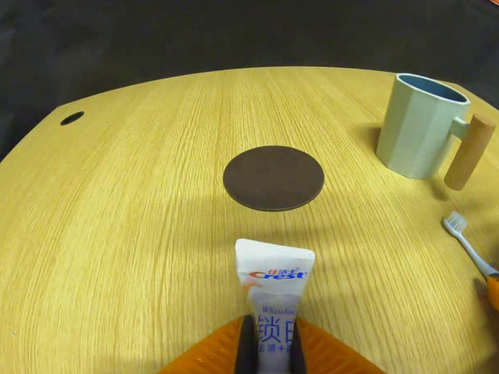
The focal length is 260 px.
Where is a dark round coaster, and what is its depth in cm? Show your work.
Pixel: (274, 174)
Opposite edges: (223, 178), (324, 178)
Span in pixels = 324 - 223 = 101 px
Actual span ≈ 8.5 cm
Depth = focal length * actual span / span in pixels = 260 * 8.5 / 101 = 21.9 cm
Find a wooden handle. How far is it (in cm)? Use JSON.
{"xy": [481, 127], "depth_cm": 12.8}
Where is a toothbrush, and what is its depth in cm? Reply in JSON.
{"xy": [455, 223], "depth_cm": 17.2}
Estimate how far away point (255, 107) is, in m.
0.318
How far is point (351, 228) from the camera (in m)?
0.182
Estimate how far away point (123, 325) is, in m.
0.129
